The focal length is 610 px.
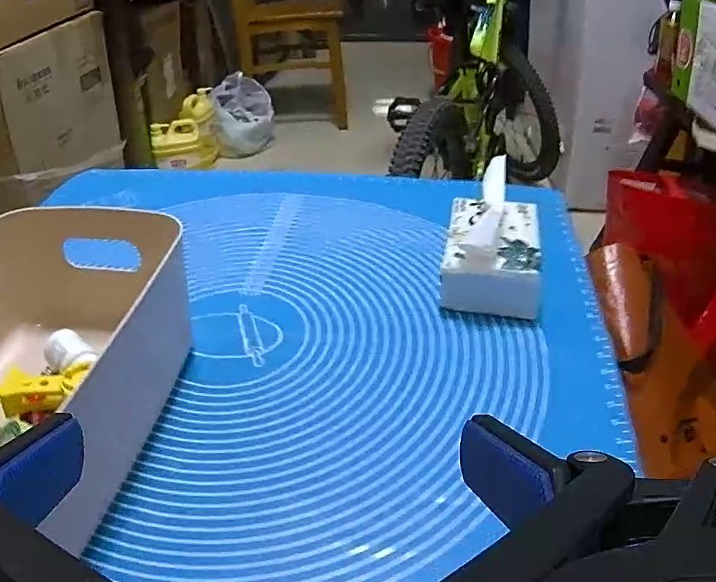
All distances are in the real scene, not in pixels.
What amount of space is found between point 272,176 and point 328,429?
0.444 m

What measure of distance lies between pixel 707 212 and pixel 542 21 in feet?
3.216

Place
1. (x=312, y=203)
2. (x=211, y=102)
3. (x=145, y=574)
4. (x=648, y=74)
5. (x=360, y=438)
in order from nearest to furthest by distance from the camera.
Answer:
(x=145, y=574)
(x=360, y=438)
(x=312, y=203)
(x=648, y=74)
(x=211, y=102)

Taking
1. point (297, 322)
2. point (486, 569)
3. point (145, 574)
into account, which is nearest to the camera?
point (486, 569)

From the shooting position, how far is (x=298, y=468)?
41.3 cm

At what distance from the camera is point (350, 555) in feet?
1.173

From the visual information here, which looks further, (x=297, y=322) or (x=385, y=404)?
(x=297, y=322)

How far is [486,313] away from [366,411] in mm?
161

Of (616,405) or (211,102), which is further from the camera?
(211,102)

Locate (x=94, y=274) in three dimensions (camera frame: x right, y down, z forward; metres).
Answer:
(-0.230, -0.015, 0.510)

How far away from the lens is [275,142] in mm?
2039

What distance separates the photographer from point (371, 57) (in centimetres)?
290.9

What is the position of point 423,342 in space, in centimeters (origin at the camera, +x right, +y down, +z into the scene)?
(5.5, 4.4, 52.3)

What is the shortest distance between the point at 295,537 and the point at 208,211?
0.453m

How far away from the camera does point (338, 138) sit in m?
2.068

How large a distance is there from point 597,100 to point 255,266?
47.02 inches

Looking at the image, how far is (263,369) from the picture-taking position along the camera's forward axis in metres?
0.498

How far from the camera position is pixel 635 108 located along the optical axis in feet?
4.707

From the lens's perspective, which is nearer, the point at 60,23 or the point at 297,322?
the point at 297,322

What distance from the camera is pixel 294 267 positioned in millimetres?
619

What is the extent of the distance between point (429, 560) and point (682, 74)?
109.4cm

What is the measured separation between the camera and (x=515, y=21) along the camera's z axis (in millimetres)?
1864

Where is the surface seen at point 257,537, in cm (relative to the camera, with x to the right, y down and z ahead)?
(-6.0, 15.5, 36.5)
